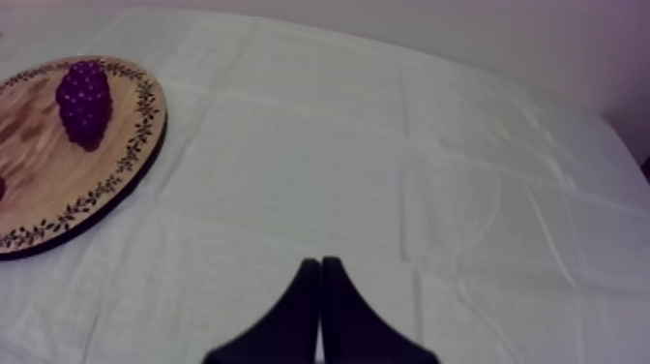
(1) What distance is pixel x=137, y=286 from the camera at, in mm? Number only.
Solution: 242
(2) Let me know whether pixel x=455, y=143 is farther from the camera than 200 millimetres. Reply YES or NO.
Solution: YES
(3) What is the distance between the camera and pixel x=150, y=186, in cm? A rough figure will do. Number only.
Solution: 30
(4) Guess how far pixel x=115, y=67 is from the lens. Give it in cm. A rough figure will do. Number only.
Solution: 39
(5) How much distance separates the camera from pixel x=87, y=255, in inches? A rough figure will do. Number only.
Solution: 10
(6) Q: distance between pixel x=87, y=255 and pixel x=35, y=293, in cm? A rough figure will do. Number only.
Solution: 6
